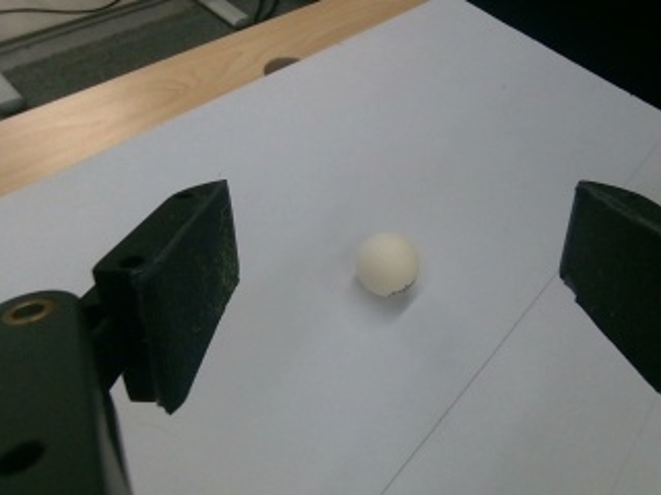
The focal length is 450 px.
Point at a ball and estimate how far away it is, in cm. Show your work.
Location: (389, 265)
Endpoints: (387, 232), (387, 295)
Size in the image = 295 - 232 = 63 px
True size ≈ 3.9 cm
Depth = focal length · true size / size in the image = 450 · 3.9 / 63 = 27.9 cm
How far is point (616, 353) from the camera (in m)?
0.292
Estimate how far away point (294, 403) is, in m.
0.242
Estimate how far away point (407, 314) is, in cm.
28.6
